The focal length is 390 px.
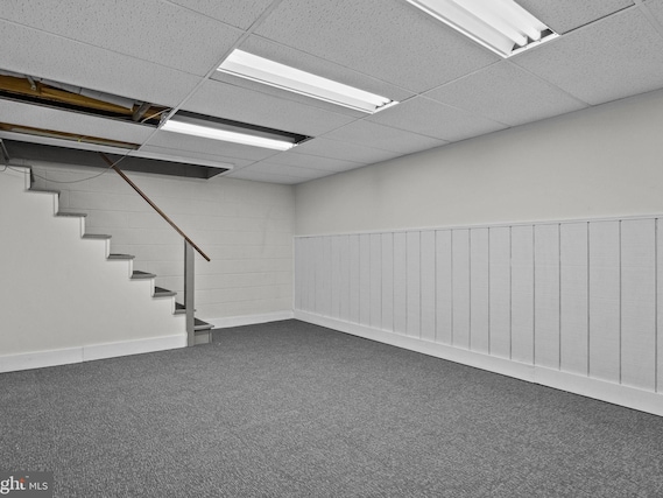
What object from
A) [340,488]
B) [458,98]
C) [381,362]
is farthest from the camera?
[381,362]

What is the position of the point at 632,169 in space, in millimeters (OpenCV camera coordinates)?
(2164, -570, 2740)

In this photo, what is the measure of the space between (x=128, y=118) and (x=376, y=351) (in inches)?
130

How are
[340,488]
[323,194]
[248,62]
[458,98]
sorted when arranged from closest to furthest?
[340,488], [248,62], [458,98], [323,194]

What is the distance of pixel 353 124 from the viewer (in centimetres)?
341

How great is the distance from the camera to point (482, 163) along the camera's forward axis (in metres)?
3.73

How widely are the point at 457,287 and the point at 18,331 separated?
13.9 feet

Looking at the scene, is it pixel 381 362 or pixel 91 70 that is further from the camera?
pixel 381 362

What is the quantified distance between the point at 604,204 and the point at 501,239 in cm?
85

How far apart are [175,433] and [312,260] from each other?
384 centimetres

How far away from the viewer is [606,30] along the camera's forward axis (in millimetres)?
1929

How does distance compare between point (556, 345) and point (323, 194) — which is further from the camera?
point (323, 194)

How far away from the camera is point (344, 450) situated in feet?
7.06

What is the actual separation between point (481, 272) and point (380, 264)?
144cm

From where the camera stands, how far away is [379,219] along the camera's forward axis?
16.2ft

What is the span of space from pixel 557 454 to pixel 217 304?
15.5 ft

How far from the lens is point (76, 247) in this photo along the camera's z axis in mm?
4075

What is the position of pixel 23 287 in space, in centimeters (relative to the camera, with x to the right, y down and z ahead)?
(-292, 37, 383)

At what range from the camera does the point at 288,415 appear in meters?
2.63

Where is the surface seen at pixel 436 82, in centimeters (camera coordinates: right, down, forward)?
(70, -110, 256)

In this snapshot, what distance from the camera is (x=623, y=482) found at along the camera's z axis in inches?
71.5

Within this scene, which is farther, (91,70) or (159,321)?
(159,321)

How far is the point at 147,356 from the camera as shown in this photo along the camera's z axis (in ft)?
13.8
